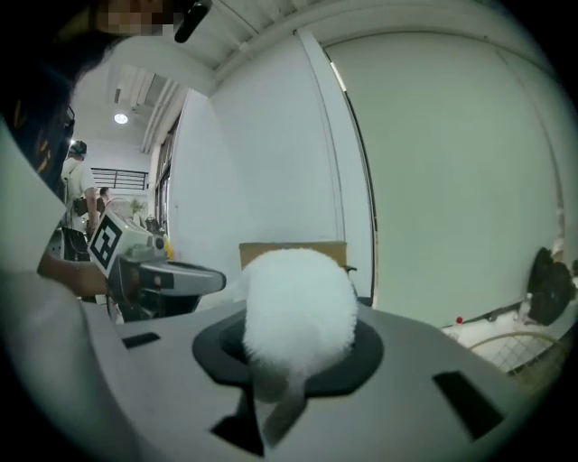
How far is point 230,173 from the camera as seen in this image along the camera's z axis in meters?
0.848

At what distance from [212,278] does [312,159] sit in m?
0.586

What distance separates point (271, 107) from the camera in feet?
2.155

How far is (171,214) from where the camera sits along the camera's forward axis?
1.663m

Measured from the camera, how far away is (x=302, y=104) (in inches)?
22.08

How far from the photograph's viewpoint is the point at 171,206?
165.7 centimetres

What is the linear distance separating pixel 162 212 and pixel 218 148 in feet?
11.969

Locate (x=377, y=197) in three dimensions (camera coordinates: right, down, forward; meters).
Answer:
(0.408, -0.146, 0.551)

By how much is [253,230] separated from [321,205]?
407 millimetres

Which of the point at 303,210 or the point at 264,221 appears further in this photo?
the point at 264,221

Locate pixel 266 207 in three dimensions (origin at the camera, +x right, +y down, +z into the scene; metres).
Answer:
(-0.114, -0.114, 0.695)

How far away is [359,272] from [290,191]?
1.482 feet

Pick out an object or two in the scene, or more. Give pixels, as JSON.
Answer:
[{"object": "towel", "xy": [297, 307]}]

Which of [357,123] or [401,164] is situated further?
[357,123]

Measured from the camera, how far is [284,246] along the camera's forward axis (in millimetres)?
620

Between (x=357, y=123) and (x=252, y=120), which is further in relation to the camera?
(x=252, y=120)

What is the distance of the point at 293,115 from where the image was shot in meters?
0.591

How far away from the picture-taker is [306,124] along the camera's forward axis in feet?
1.831
